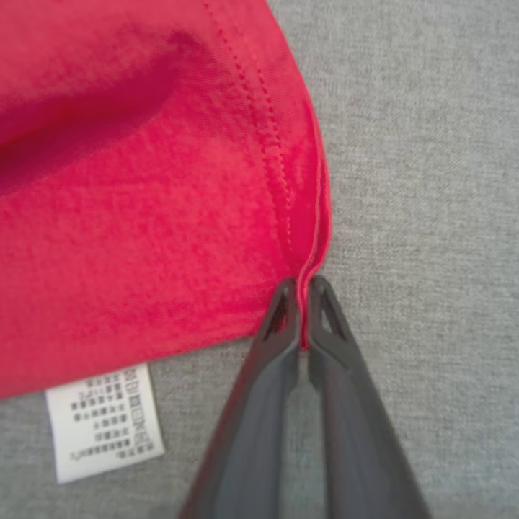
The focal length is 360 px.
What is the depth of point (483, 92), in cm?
11.7
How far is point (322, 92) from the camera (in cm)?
11.2
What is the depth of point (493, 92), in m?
0.118
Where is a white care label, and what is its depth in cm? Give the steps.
Location: (104, 422)
Edges: (52, 437), (155, 409)
Size in the image = √((155 - 52)² + (437 - 409)²) = 107 px
True size ≈ 2.7 cm
Depth = focal length · true size / size in the image = 360 · 2.7 / 107 = 9.1 cm
